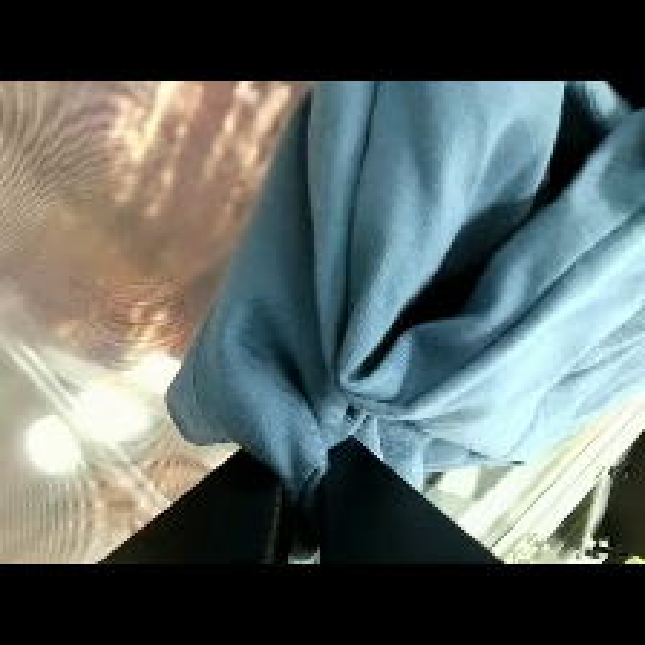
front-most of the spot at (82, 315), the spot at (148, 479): spot at (82, 315)
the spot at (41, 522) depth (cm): 21
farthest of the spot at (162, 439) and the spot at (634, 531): spot at (634, 531)
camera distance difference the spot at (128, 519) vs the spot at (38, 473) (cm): 3
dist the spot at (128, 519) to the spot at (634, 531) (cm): 54
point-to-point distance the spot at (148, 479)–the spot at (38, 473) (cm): 4
